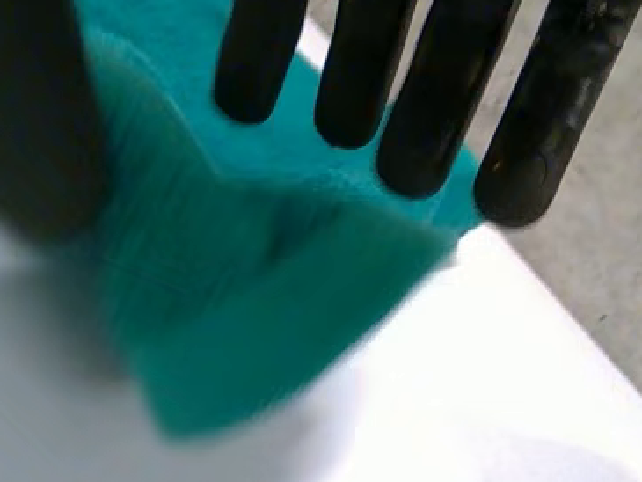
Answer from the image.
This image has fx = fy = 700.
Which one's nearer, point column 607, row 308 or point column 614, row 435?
point column 614, row 435

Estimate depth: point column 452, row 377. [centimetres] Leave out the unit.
29.8

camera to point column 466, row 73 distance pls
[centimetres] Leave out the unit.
13.1

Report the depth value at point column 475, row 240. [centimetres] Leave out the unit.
51.0

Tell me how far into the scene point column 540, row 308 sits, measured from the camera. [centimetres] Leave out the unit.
51.9

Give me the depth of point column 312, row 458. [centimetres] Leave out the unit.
19.2

